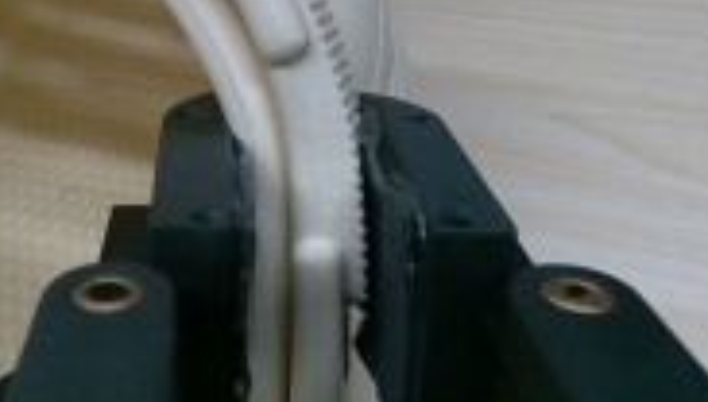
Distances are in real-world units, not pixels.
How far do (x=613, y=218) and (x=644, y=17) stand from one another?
4.11 inches

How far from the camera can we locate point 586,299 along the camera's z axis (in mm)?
76

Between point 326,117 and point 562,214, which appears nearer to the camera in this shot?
point 326,117

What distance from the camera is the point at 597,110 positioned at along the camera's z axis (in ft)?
1.040

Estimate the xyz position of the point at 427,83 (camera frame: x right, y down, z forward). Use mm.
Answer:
(27, -45, 323)

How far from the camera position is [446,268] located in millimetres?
78

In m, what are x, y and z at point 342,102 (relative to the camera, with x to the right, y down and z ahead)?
(-0.001, -0.011, 0.090)

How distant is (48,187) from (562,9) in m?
0.240

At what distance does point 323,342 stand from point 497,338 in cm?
1.9

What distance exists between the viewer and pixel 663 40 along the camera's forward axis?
34.1 cm

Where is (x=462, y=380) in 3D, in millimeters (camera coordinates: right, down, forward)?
(10, 16, 82)

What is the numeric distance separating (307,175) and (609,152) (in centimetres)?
23.5

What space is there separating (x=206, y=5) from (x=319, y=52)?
13 mm

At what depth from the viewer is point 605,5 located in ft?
1.157

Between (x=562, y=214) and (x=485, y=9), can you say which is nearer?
(x=562, y=214)

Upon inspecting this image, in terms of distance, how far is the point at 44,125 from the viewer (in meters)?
0.183

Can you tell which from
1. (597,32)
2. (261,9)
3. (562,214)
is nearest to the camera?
(261,9)

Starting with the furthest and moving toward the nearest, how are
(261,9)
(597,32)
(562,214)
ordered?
(597,32) → (562,214) → (261,9)

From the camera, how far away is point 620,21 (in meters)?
0.348

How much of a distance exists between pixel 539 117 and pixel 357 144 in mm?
231

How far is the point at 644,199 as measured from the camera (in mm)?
294

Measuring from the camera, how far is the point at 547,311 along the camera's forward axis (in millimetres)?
73
